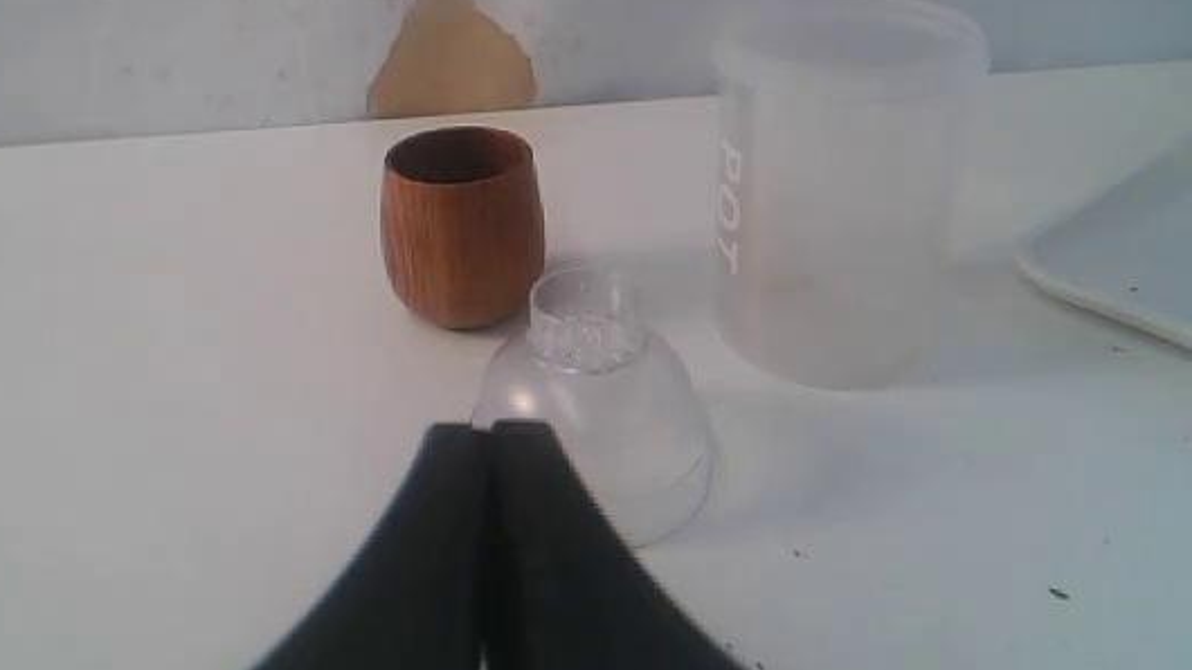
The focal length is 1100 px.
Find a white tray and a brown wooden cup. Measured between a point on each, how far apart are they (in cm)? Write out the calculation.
White tray: pixel (1125, 250), depth ≈ 53.4 cm
Brown wooden cup: pixel (466, 223), depth ≈ 47.2 cm
Difference in the image plane ≈ 31.5 cm
Depth difference = 53.4 − 47.2 = 6.2 cm
Straight-line distance = √(difference in the image plane² + depth difference²) = √(31.5² + 6.2²) = 32.1 cm
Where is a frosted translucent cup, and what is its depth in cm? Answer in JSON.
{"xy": [849, 180], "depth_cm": 41.4}
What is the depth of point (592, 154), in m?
0.69
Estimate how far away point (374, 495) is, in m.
0.41
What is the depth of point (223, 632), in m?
0.35
